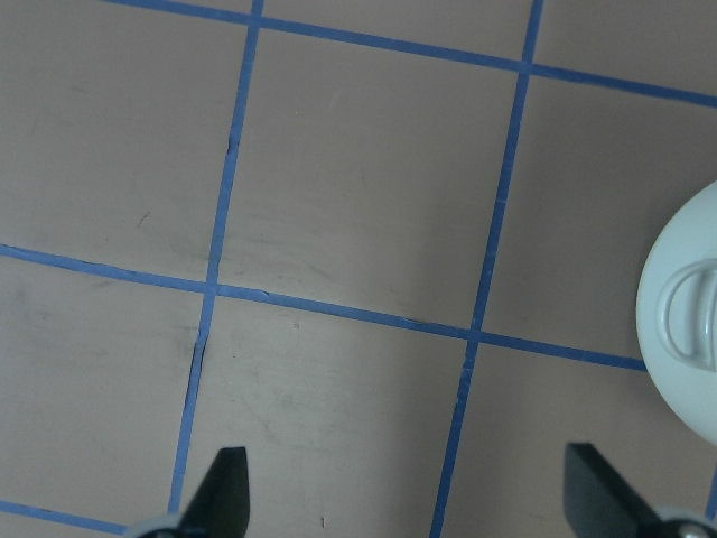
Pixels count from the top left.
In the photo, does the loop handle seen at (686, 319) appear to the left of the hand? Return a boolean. False
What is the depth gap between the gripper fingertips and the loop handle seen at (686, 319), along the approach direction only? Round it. About 18cm.
